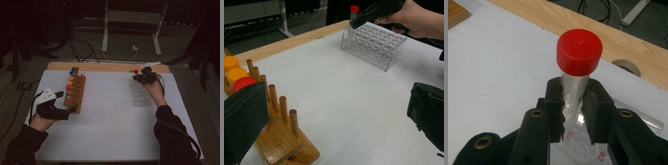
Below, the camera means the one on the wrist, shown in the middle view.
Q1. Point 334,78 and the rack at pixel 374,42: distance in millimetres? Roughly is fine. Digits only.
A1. 143

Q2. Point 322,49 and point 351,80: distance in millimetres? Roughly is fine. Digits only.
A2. 152

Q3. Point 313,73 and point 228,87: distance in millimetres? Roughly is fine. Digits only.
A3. 203

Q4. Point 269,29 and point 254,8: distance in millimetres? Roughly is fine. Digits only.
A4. 414

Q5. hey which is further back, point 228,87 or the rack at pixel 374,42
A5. rack at pixel 374,42

